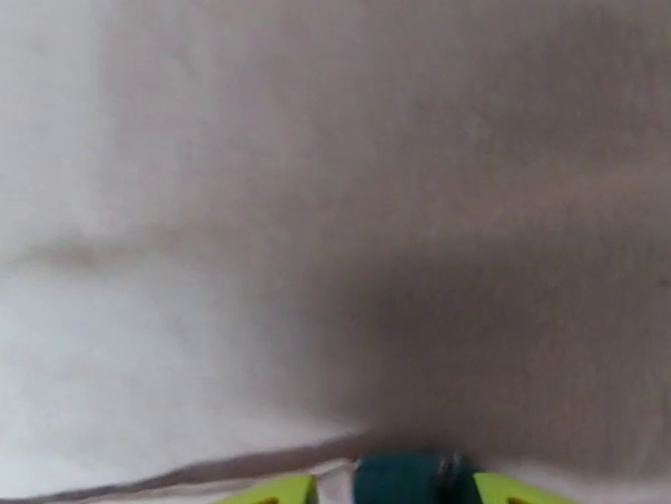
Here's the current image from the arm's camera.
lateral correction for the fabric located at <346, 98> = left
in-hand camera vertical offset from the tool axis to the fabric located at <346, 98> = up 5.6 cm
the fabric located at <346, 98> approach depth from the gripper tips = 3.3 cm
